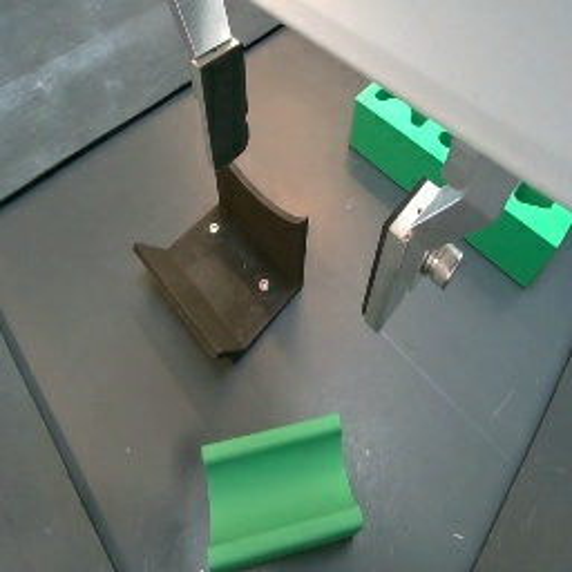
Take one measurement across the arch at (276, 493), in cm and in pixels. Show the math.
Real size ≈ 9.9 cm
Edges: (211, 509), (348, 476)
Apparent size = √((348 - 211)² + (509 - 476)²) = 141 px
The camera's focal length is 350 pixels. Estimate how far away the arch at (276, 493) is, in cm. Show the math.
Distance = focal length · real size / apparent size = 350 · 9.9 / 141 = 24.6 cm
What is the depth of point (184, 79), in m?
0.48
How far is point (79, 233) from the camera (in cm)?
37.2
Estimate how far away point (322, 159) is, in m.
0.42
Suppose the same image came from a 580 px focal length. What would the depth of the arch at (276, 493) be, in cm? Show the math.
Distance = focal length · real size / apparent size = 580 · 9.9 / 141 = 40.7 cm
